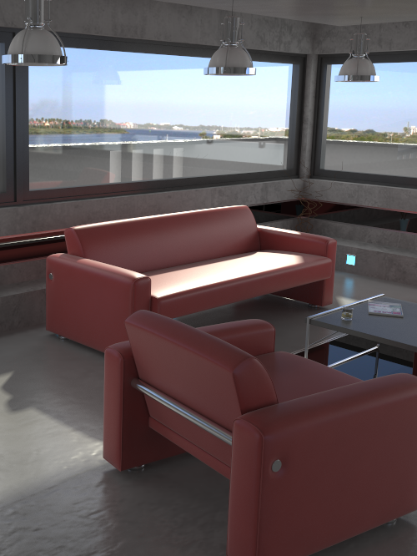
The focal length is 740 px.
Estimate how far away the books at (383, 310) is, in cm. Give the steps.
Edges: (367, 307), (402, 310)
Real size ≈ 24.9 cm
Size in pixels = √((402 − 367)² + (310 − 307)²) = 35 px
Distance = focal length × real size ÷ size in pixels = 740 × 24.9 ÷ 35 = 526.5 cm
